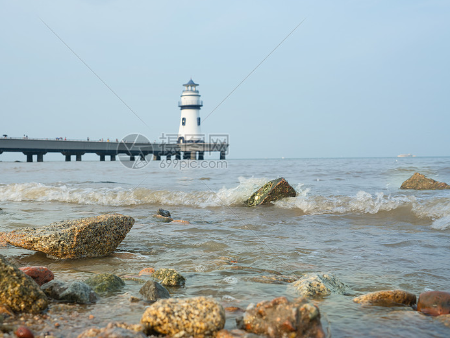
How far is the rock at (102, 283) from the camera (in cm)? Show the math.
Endpoints: (85, 283), (122, 279)
Physical size ≈ 36.8 cm
Size in the image = sqrt((122 - 85)^2 + (283 - 279)^2) = 37 px
Focal length ≈ 380 px
Distance from the camera = focal length * physical size / size in the image = 380 * 36.8 / 37 = 377.9 cm
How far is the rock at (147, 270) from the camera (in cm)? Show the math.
Endpoints: (139, 271), (154, 271)
Physical size ≈ 18.3 cm
Size in the image = 154 - 139 = 15 px
Distance from the camera = focal length * physical size / size in the image = 380 * 18.3 / 15 = 463.6 cm
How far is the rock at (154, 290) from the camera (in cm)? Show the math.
Endpoints: (138, 291), (168, 292)
Physical size ≈ 27.5 cm
Size in the image = sqrt((168 - 138)^2 + (292 - 291)^2) = 30 px
Distance from the camera = focal length * physical size / size in the image = 380 * 27.5 / 30 = 348.3 cm
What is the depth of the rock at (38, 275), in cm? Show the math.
Endpoints: (18, 268), (53, 278)
Physical size ≈ 36.6 cm
Size in the image = sqrt((53 - 18)^2 + (278 - 268)^2) = 36 px
Distance from the camera = focal length * physical size / size in the image = 380 * 36.6 / 36 = 386.3 cm
